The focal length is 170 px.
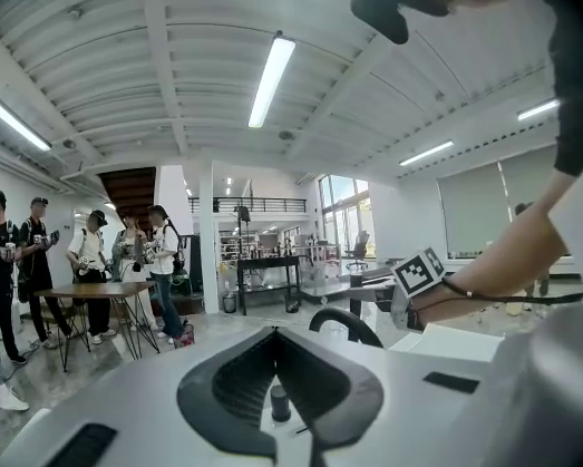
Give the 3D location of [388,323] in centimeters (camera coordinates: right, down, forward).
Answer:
(121.6, 108.7, 179.3)

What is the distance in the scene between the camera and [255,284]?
2871 mm

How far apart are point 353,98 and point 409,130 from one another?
141.9 centimetres

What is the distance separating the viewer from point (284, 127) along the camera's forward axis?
7.992 feet

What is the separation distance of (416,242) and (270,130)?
4896 millimetres

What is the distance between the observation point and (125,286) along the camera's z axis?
98.3 centimetres

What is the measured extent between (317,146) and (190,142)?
234.8cm

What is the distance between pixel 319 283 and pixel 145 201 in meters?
4.08

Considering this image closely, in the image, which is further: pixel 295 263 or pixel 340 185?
pixel 340 185

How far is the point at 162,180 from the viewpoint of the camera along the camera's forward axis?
8.367ft

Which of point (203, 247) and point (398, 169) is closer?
point (203, 247)

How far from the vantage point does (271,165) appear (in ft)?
10.54

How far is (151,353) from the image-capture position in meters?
1.11

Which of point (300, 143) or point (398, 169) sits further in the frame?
point (398, 169)

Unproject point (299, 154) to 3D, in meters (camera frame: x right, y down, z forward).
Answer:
(0.181, -1.653, 3.378)

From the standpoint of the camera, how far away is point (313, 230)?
583.7 cm

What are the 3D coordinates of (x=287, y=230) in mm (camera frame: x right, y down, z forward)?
(-155, -120, 5963)

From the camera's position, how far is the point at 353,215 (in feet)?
18.12

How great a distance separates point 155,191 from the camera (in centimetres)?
241.9

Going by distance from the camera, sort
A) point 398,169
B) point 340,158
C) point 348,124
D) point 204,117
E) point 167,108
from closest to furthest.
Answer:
point 167,108, point 204,117, point 348,124, point 340,158, point 398,169

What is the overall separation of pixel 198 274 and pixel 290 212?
144.73 inches

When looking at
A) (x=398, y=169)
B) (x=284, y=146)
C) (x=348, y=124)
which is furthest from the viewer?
(x=398, y=169)

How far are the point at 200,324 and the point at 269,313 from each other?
1.04 meters
